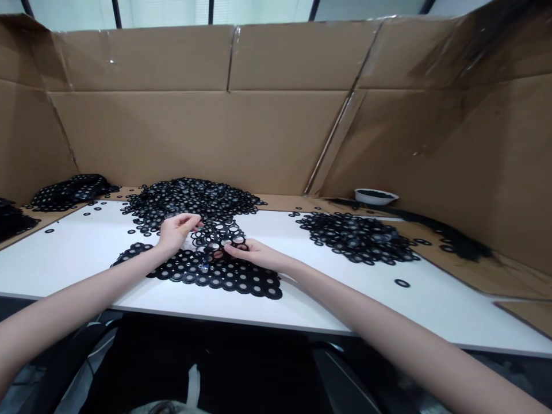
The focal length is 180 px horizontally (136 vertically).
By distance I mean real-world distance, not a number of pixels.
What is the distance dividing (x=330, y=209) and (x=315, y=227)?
0.191m

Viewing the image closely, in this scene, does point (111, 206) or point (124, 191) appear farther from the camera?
point (124, 191)

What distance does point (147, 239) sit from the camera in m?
0.338

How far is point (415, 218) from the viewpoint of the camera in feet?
2.463

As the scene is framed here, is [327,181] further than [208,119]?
Yes

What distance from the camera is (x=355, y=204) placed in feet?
2.614

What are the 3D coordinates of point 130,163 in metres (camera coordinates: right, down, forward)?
(-0.552, -0.237, 0.563)

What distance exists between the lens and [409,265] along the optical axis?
49.5cm

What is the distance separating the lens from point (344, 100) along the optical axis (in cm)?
65.9

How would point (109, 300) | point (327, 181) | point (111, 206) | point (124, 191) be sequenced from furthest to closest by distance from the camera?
1. point (327, 181)
2. point (124, 191)
3. point (111, 206)
4. point (109, 300)

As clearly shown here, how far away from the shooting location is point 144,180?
2.020 ft

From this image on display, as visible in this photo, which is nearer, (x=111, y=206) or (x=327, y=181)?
(x=111, y=206)

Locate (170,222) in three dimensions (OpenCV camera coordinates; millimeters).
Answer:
(-190, 42, 300)

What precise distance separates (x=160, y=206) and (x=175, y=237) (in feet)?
0.687

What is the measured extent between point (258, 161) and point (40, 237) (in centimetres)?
69.7

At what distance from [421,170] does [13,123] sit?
1240mm

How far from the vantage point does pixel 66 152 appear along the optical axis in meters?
0.435

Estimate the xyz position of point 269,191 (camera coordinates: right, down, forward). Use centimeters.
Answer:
(-2.9, -7.9, 75.9)

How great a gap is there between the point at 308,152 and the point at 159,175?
0.558m

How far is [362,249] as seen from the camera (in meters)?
0.490

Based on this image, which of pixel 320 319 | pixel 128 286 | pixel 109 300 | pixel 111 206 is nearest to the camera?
pixel 109 300

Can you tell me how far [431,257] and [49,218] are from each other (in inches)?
36.02

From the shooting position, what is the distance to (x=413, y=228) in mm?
674
